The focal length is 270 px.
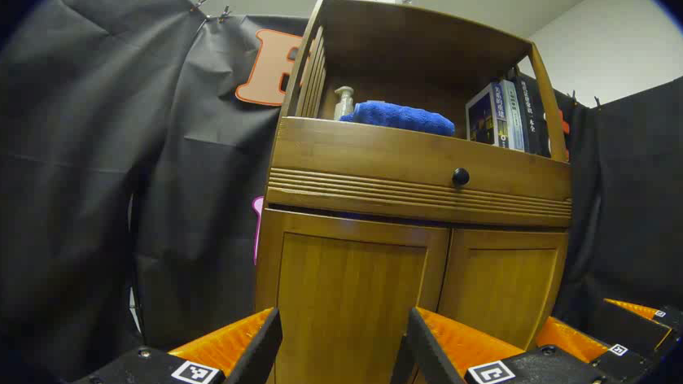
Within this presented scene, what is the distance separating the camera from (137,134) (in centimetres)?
50.0

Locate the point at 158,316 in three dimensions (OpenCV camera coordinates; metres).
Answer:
(-0.510, 0.394, 0.512)

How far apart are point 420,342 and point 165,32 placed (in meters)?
1.007

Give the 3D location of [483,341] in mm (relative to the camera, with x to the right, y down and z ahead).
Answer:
(67, 81, 91)

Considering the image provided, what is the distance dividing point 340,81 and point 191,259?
2.520 ft

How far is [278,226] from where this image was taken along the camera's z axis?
33.6cm

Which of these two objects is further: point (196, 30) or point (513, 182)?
point (196, 30)

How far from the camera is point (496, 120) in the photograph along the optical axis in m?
0.503

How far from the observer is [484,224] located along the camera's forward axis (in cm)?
34.9

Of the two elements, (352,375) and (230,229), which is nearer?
(352,375)

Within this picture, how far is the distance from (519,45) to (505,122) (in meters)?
0.304

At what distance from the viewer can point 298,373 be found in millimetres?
323

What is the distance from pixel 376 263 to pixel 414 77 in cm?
73.6

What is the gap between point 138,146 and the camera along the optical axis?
19.82 inches

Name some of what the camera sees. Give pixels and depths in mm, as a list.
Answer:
- small bottle (343,101): 614 mm

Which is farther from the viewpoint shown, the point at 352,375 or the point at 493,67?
the point at 493,67

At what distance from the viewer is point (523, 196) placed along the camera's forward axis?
35.0cm

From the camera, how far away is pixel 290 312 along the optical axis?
0.330 meters
